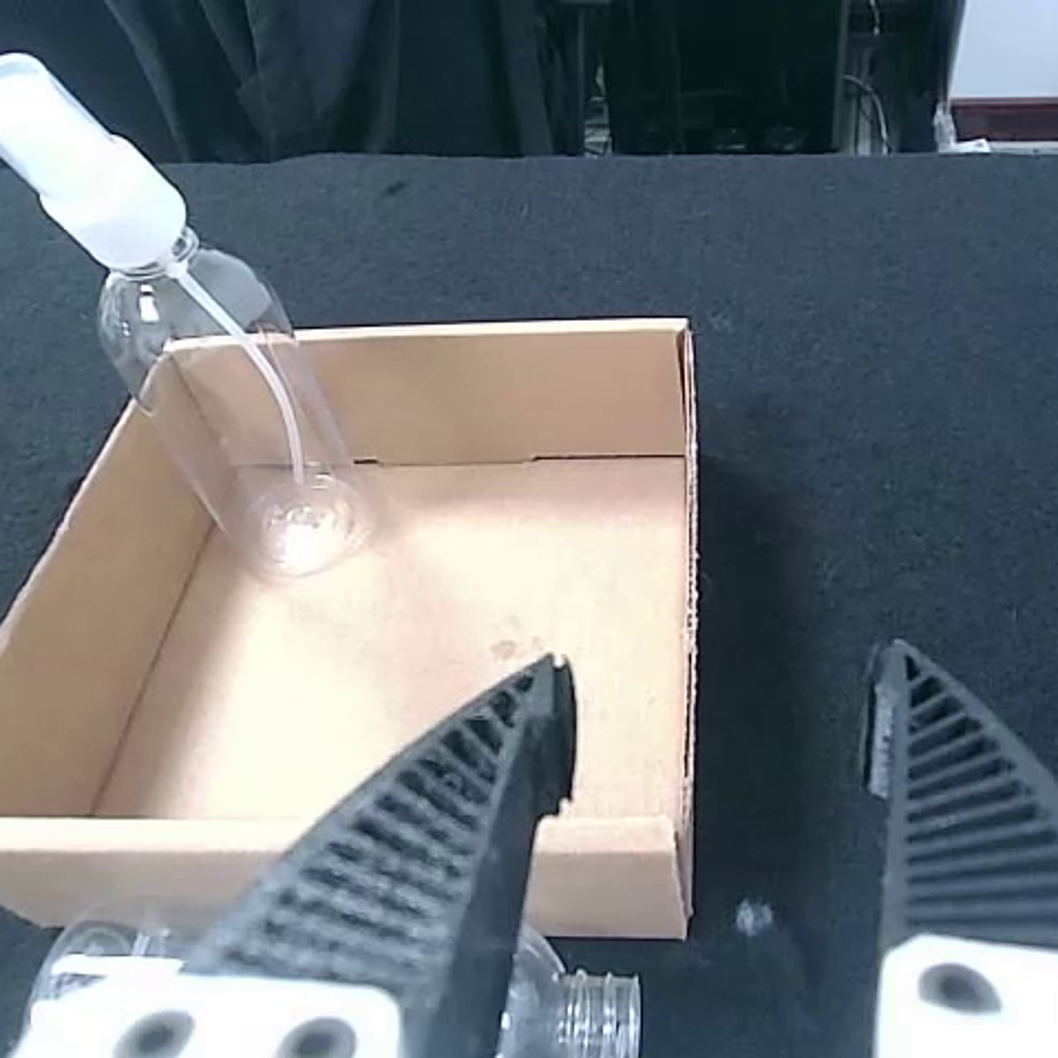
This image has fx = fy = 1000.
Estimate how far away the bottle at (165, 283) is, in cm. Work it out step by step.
True size: about 13.8 cm
Endpoints: (25, 56), (335, 558)
Size in the image = sqrt((335 - 25)^2 + (558 - 56)^2) = 590 px
Depth = focal length * true size / size in the image = 1000 * 13.8 / 590 = 23.4 cm
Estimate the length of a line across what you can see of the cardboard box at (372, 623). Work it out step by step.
True size: about 15.7 cm
Endpoints: (4, 618), (691, 629)
Size in the image = sqrt((691 - 4)^2 + (629 - 618)^2) = 687 px
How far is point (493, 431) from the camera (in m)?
0.293
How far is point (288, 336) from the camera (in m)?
0.240
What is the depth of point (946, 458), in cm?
28.9
